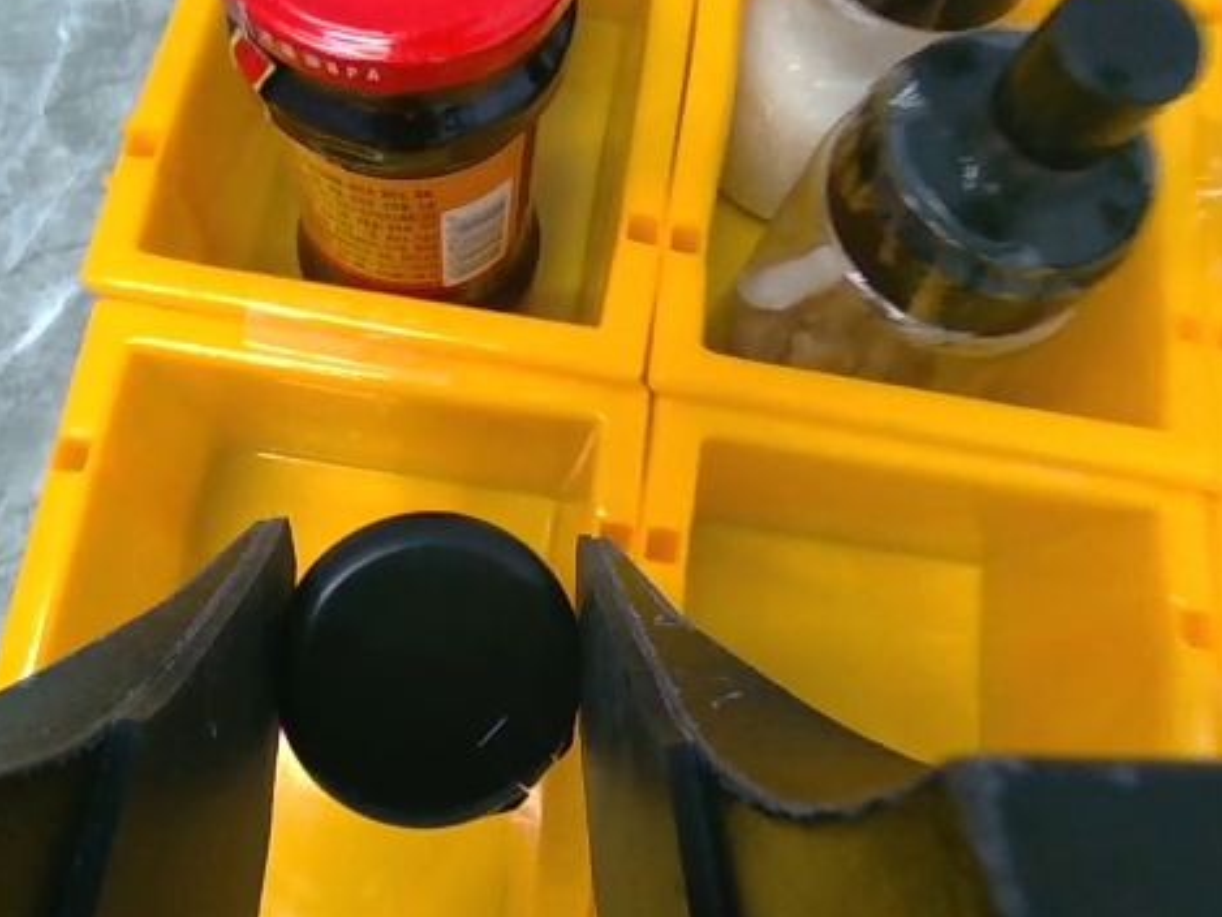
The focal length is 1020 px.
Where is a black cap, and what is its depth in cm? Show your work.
Position in the image: (431, 681)
Edge pixels: (429, 514), (429, 824)
Apparent size = 824 - 514 = 310 px
Real size ≈ 3.9 cm
Distance from the camera = focal length * real size / apparent size = 1020 * 3.9 / 310 = 12.8 cm
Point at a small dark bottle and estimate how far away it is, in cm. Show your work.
Position in the image: (983, 191)
Edge pixels: (870, 95), (1081, 296)
Apparent size = sqrt((1081 - 870)^2 + (296 - 95)^2) = 291 px
Real size ≈ 5.5 cm
Distance from the camera = focal length * real size / apparent size = 1020 * 5.5 / 291 = 19.3 cm
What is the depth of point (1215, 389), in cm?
21.4
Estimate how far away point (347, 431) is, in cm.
25.3
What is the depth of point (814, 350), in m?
0.236
